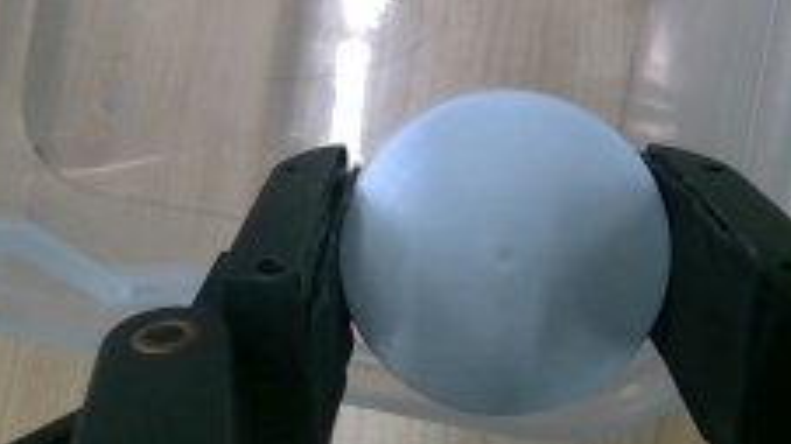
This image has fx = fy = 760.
### Determine whether the white ball is narrower than 2 cm. Yes or no?
No

